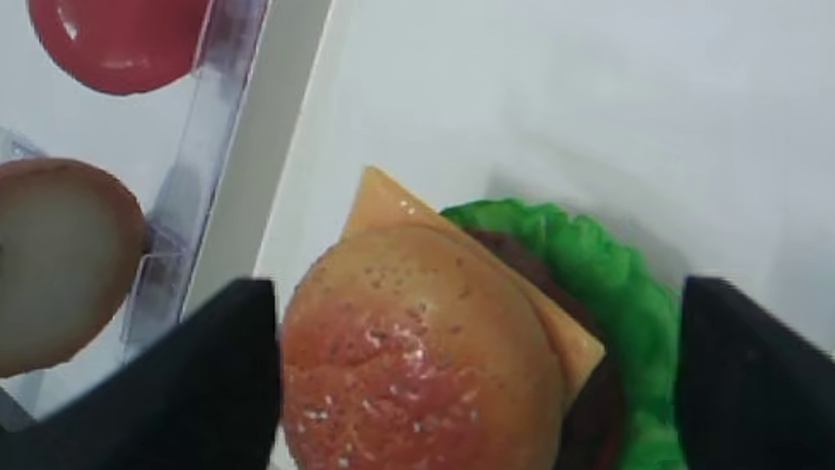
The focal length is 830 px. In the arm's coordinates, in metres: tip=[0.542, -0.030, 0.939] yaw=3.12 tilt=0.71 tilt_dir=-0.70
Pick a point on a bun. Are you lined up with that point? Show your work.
Bun: pixel (427, 387)
Going straight down, the gripper lands at: (757, 265)
Error right in the picture: about -0.049 m
Error up in the picture: about -0.025 m
Picture right, in the arm's axes = (cos(yaw), sin(yaw)) = (cos(3.12), sin(3.12)) = (-1.000, 0.022)
Picture up, in the arm's axes = (-sin(yaw), cos(yaw)) = (-0.022, -1.000)
Move = error right * picture right + error up * picture up = -0.049 * (-1.000, 0.022) + (-0.025) * (-0.022, -1.000) = (0.050, 0.024) m
Goal = tip + move = (0.542, -0.030) + (0.050, 0.024) = (0.592, -0.006) m
Length of the move = sqrt(0.050^2 + 0.024^2) = 0.055 m
Lined up (within 0.02 m)? 0.055 >= 0.02, so no
